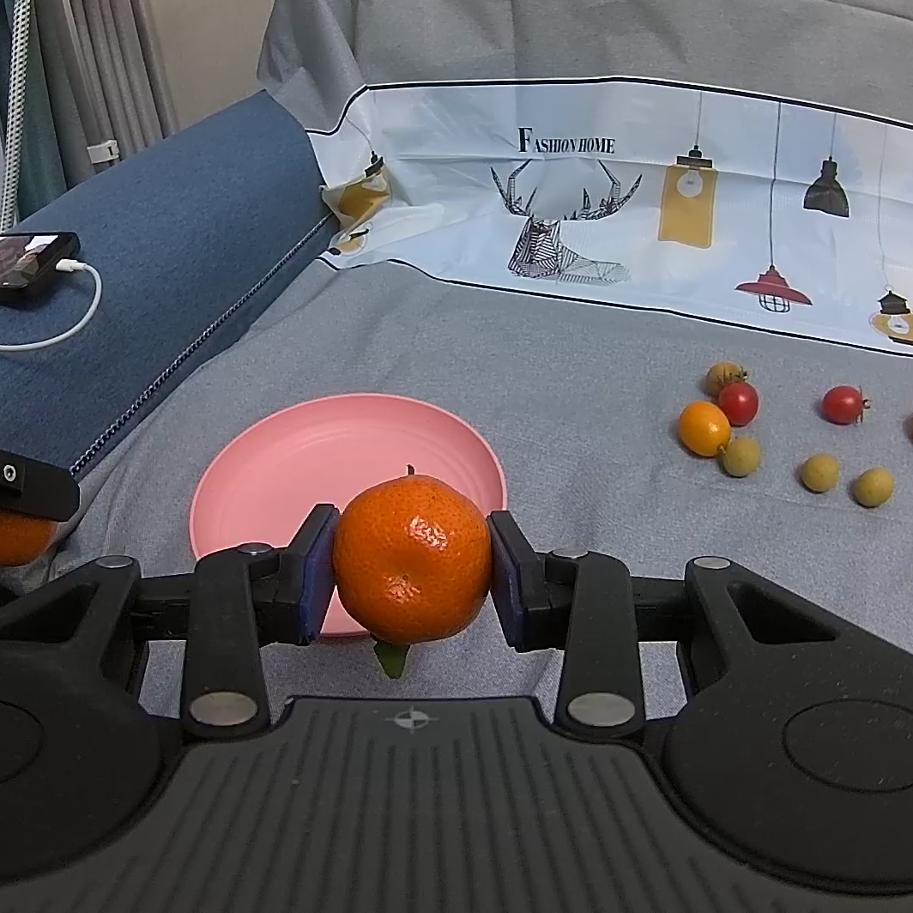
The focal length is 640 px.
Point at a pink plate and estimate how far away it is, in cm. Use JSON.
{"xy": [327, 450], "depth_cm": 44.6}
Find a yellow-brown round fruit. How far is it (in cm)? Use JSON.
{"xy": [742, 454], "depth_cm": 38.8}
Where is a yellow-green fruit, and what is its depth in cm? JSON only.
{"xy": [875, 485], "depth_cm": 34.5}
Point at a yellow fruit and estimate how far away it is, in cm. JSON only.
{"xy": [704, 431], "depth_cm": 40.5}
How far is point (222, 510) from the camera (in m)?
0.40
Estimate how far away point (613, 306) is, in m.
0.57
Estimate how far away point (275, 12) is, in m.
0.71
